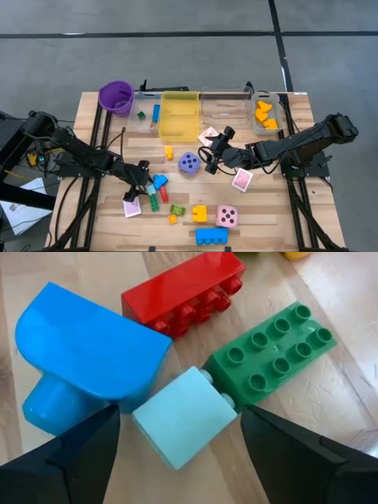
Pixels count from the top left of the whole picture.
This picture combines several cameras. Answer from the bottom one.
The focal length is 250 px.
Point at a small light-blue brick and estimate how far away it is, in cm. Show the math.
Pixel: (183, 421)
Edges: (153, 443), (215, 390)
Size in the image = sqrt((215 - 153)^2 + (443 - 390)^2) = 82 px
Physical size: about 3.8 cm
Distance from the camera = focal length * physical size / size in the image = 250 * 3.8 / 82 = 11.6 cm
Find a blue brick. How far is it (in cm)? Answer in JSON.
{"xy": [87, 359], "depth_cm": 10.0}
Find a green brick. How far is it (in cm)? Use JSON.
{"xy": [271, 351], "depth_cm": 12.5}
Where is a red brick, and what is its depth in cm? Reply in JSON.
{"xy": [183, 289], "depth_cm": 11.9}
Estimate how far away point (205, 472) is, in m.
0.121
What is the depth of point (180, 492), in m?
0.117
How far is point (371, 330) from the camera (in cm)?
16.1
